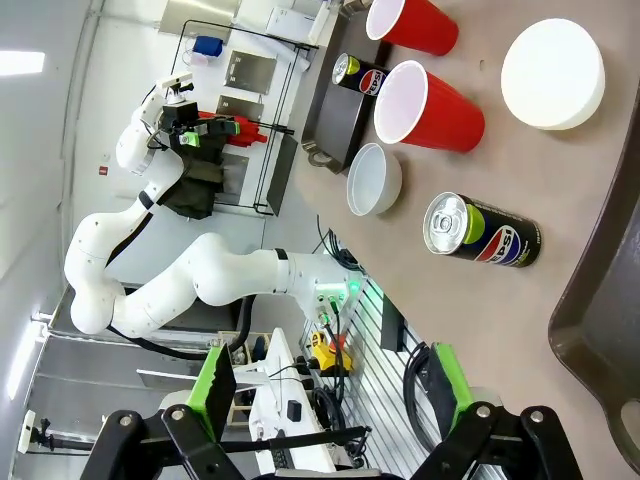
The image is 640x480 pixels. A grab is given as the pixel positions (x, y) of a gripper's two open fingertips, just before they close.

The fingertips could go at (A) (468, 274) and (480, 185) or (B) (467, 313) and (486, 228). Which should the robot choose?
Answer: A

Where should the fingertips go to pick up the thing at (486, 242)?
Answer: [[460, 269], [476, 187]]

